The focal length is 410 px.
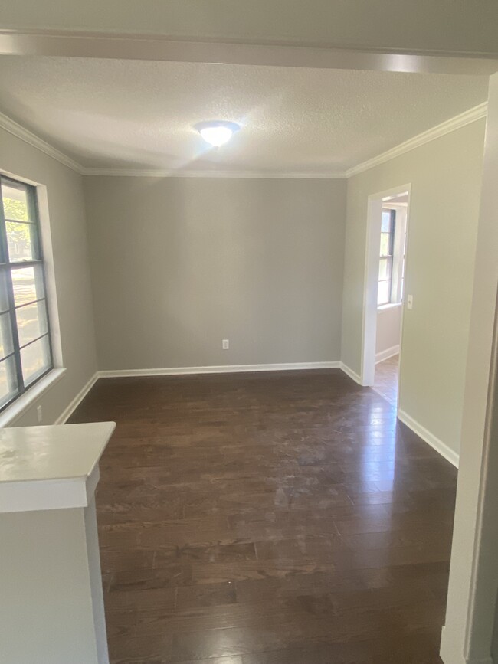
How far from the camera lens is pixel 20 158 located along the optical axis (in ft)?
9.93

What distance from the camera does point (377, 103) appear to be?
8.23 feet

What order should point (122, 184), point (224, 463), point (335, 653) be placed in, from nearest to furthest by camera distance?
point (335, 653) < point (224, 463) < point (122, 184)

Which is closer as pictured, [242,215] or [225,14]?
[225,14]

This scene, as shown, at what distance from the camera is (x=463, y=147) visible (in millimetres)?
2836

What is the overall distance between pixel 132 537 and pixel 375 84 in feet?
9.26

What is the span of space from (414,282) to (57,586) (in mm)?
3340

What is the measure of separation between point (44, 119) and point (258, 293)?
9.68ft

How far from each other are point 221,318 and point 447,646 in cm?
399

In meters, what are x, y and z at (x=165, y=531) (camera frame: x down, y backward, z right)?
(1.14, -2.34, -0.48)

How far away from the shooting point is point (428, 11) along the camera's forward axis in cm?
114

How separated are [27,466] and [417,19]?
1602 mm

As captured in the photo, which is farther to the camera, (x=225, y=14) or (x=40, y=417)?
(x=40, y=417)

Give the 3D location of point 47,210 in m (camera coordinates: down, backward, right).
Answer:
(-1.06, -3.54, -1.75)

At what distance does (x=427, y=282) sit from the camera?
3.35 m

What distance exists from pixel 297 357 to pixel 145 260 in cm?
228

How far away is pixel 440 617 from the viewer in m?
1.81

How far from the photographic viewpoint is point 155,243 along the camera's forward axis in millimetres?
4895

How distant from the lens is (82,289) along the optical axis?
4543 mm

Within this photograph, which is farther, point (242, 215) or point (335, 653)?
point (242, 215)

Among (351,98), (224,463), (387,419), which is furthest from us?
(387,419)

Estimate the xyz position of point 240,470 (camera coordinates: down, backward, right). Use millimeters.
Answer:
(1008, -2965, -58)

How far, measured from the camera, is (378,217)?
4418 millimetres
